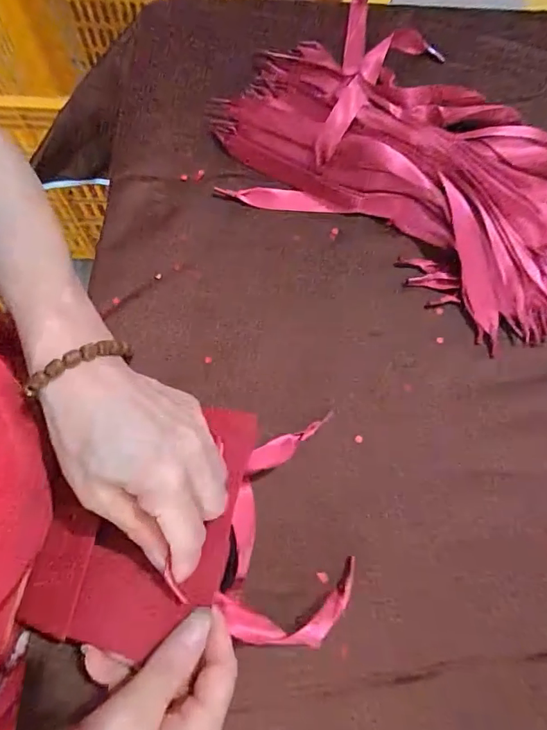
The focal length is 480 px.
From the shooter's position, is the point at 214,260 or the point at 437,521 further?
the point at 214,260

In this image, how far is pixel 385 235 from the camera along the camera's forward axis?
392 mm

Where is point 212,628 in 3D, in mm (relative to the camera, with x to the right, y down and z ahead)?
(-32, 133, 262)

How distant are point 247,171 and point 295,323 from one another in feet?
0.477

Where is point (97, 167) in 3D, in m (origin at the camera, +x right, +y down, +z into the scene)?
(-0.251, -0.285, 0.642)

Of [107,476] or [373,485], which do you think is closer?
[107,476]

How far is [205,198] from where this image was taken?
39.3cm

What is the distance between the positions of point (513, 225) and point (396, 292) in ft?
0.343

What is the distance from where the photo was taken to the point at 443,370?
368 millimetres

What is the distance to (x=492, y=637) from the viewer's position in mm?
324

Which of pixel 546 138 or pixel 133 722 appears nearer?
pixel 133 722

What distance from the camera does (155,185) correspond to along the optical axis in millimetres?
393

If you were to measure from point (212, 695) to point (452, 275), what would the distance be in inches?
12.39

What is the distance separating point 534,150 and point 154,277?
0.330 metres

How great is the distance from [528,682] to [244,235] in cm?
35.1

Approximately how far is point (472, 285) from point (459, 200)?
0.224ft

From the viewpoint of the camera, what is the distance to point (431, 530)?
340 mm

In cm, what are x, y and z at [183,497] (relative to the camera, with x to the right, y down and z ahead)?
(-4.3, 6.2, 23.6)

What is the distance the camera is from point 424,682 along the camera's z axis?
0.314m

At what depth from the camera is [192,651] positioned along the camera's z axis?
0.254m

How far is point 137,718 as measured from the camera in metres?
0.222

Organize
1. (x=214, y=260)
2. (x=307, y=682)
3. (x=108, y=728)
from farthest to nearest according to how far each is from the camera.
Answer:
(x=214, y=260) → (x=307, y=682) → (x=108, y=728)

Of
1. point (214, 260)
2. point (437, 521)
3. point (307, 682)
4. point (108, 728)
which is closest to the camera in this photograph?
point (108, 728)
